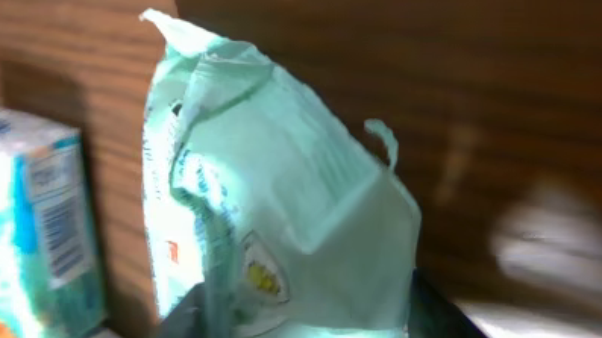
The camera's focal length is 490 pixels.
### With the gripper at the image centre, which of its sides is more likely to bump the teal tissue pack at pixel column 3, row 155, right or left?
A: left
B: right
A

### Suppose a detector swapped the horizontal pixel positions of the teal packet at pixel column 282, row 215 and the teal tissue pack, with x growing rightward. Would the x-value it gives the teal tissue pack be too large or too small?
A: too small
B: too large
B

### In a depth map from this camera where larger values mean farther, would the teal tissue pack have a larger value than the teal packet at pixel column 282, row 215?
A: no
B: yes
B

